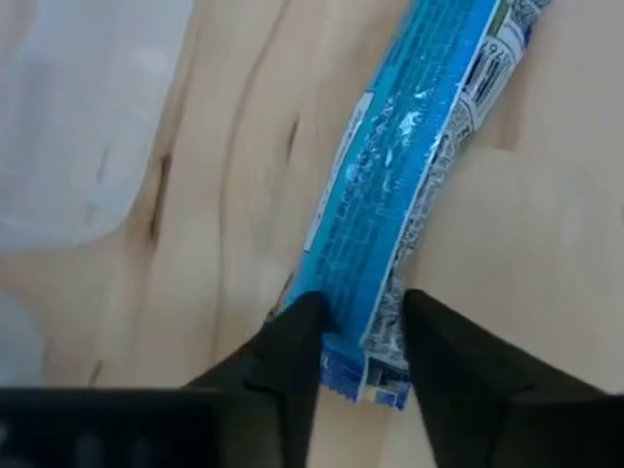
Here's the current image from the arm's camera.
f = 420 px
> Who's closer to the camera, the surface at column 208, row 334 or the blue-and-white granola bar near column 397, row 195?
The closer one is the blue-and-white granola bar near column 397, row 195.
